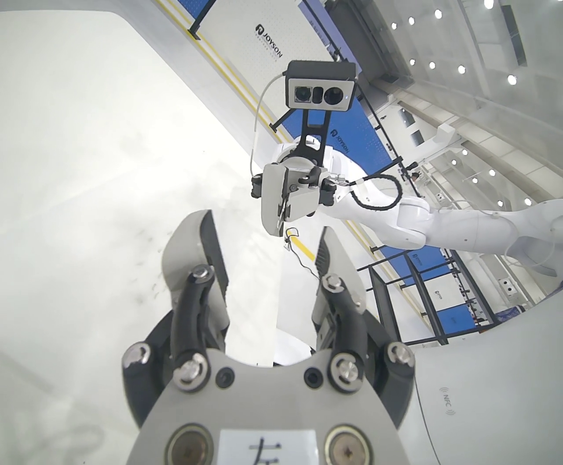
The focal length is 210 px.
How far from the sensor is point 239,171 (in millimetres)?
501

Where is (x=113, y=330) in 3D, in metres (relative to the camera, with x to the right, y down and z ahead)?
(-0.154, 0.093, 0.192)

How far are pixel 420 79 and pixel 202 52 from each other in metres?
6.19

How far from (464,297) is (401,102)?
16.585 ft

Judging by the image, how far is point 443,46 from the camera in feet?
13.99

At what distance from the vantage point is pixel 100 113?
0.27m

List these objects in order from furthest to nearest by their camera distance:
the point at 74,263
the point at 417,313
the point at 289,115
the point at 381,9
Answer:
the point at 381,9
the point at 417,313
the point at 289,115
the point at 74,263

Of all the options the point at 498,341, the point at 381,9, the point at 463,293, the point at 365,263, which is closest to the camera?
the point at 498,341

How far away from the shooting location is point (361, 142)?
2701 millimetres

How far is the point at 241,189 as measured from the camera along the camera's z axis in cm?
47.4

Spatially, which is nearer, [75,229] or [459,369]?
[75,229]

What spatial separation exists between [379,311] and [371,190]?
5.597ft

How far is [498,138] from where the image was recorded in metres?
4.00

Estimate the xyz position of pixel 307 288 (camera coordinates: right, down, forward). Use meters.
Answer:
(0.294, 0.498, 1.876)

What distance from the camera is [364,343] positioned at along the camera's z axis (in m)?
0.07

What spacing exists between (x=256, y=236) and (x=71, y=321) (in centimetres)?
31.5

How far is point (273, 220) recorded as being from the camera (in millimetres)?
175

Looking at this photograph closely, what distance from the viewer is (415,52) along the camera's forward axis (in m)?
5.00

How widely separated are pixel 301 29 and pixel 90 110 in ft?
8.86

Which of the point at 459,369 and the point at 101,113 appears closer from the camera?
the point at 101,113

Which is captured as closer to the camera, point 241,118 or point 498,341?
point 498,341

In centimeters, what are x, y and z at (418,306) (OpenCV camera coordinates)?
(289.8, 149.9, 412.9)

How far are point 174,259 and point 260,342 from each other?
0.29m
